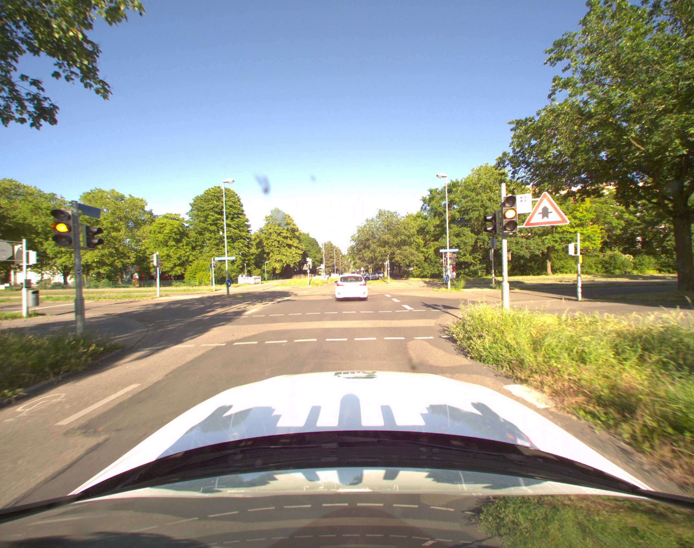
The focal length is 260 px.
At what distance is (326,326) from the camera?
296 inches

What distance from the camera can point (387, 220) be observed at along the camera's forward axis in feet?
140

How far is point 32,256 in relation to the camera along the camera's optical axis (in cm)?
1149

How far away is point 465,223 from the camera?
4206cm

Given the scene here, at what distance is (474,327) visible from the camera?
522cm

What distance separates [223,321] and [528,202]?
9.84 metres

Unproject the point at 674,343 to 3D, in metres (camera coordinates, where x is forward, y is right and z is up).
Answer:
(3.30, 4.10, -0.89)

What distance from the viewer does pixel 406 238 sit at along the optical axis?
4108 centimetres

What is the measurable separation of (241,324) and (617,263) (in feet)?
187

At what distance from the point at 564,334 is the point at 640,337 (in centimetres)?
89

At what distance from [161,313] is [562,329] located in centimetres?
1431

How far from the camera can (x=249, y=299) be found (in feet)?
55.5

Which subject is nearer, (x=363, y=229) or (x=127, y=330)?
(x=127, y=330)

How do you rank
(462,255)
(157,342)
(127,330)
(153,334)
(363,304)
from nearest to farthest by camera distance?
(157,342), (153,334), (127,330), (363,304), (462,255)

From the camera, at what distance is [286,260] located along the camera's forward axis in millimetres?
63470

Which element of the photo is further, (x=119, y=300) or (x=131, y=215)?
(x=131, y=215)

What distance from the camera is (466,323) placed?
5523 millimetres

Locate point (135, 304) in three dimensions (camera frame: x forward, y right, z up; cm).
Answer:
(1544, -1290, -191)

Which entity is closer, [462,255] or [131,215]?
[462,255]

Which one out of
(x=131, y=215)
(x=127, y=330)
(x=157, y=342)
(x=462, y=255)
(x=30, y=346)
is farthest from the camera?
(x=131, y=215)

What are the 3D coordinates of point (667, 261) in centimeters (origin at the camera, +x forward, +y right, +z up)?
(4066, 4944, 164)

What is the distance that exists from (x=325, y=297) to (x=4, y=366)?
13.7 meters

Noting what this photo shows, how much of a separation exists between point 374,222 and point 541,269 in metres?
30.2
